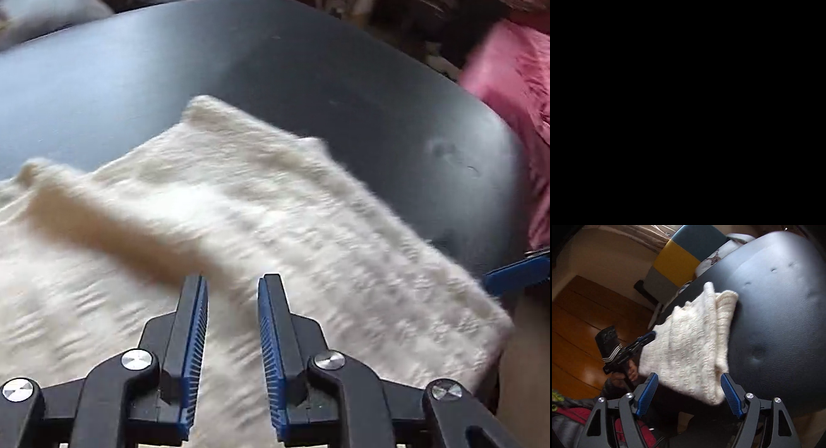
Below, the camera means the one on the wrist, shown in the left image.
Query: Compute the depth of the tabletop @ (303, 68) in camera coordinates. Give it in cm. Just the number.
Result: 45.2
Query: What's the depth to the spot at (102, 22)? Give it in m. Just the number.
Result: 0.420
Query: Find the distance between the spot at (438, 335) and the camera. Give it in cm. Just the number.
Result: 20.4
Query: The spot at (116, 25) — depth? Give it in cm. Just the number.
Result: 42.0
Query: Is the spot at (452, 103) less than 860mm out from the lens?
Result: yes
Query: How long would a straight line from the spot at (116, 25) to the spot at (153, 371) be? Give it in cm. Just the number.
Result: 48.0
